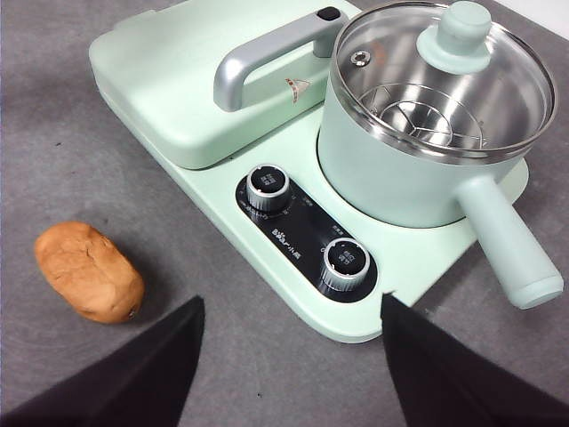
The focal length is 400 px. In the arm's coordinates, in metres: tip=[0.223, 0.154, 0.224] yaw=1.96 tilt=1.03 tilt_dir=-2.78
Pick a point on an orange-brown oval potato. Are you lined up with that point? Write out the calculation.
Orange-brown oval potato: pixel (80, 261)
Where the gripper would land, going straight down: below the image
Offset right in the image ≈ -0.148 m
Offset up in the image ≈ 0.098 m
Image right, in the arm's axes = (cos(yaw), sin(yaw)) = (cos(1.96), sin(1.96)) = (-0.379, 0.925)
Image up, in the arm's axes = (-sin(yaw), cos(yaw)) = (-0.925, -0.379)
Move = offset right × image right + offset up × image up = -0.148 × (-0.379, 0.925) + 0.098 × (-0.925, -0.379) = (-0.035, -0.174) m
Target = tip + move = (0.223, 0.154) + (-0.035, -0.174) = (0.188, -0.020) m
Distance to move = √((-0.035)² + (-0.174)²) = 0.177 m
Lined up (within 0.02 m)? 0.177 ≥ 0.02, so no
